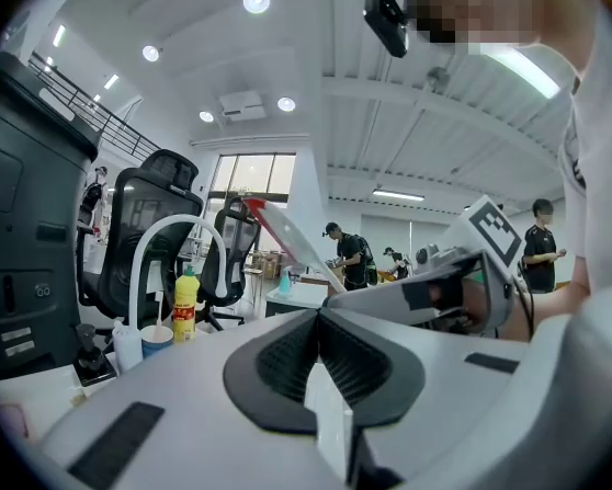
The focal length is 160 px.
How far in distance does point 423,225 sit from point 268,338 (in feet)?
18.745

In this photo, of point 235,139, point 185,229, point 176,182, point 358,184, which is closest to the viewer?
point 176,182

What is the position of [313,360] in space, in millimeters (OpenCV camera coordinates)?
(4, 80, 102)

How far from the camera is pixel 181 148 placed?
4.318m

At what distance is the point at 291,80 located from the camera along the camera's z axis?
2.744 meters

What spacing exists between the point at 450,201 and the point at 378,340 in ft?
16.489

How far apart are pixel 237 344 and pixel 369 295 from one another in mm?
83

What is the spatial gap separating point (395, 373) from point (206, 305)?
1529 mm

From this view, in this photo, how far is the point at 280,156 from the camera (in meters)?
5.032

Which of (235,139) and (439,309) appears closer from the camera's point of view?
(439,309)

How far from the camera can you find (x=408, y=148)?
200.5 cm

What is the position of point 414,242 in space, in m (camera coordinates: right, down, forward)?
(3.274, -0.028, 4.424)

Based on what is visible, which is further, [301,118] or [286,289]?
[301,118]

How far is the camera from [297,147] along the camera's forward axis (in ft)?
15.727

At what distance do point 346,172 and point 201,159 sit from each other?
5.380m

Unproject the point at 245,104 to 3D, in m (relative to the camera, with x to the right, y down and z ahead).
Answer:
(-1.759, -3.850, 3.538)

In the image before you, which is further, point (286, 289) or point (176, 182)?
point (286, 289)

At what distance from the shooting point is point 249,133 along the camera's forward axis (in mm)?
4344

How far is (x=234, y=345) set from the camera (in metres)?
0.067

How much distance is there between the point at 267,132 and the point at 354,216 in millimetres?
3678

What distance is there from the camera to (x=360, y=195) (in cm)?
413.1

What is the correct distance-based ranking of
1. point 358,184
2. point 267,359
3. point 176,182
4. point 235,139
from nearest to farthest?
point 267,359 < point 176,182 < point 358,184 < point 235,139

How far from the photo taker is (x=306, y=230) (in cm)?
468.9
